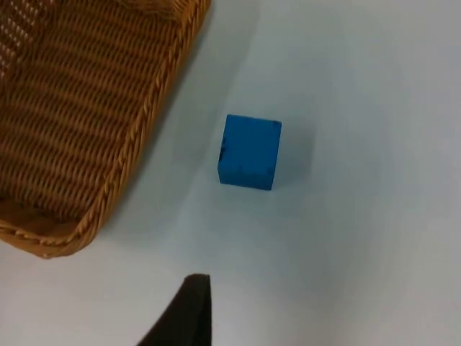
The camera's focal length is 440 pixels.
Given a maximum jaw aperture of 8 centimetres, is the blue cube located at (248, 153) narrow enough to be grasped between the jaws? Format: JSON
Answer:
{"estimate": true}
Relative to the blue cube located at (248, 153), is the basket located at (88, 68) on the left or the right in the image? Format: JSON
Answer:
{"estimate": "left"}
Considering only the image's vertical axis, to reach the basket located at (88, 68), which way does the blue cube located at (248, 153) need to move? Format: JSON
Answer:
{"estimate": "up"}
